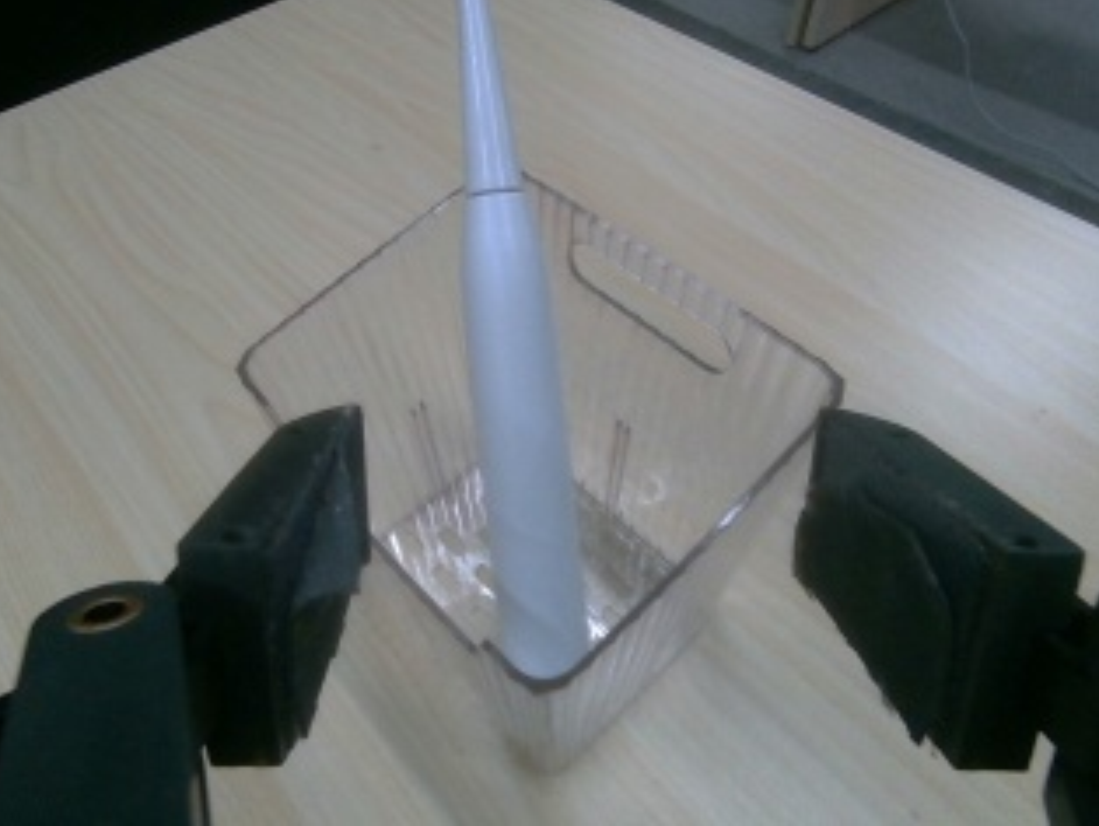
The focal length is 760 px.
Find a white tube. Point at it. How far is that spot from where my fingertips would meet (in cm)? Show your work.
Where the fingertips would meet: at (576, 450), depth ≈ 11.2 cm
White tube: at (505, 274), depth ≈ 19.0 cm
Ahead = object depth − fingertip depth = 19.0 − 11.2 = 7.8 cm
Right of the fingertips ≈ -1.2 cm
Down from the fingertips ≈ -3.9 cm
Distance = √(ahead² + right² + down²) = √(7.8² + (-1.2)² + (-3.9)²) = 8.8 cm
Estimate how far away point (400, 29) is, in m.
0.476
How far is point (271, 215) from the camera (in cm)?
37.6
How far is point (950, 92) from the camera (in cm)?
150.0
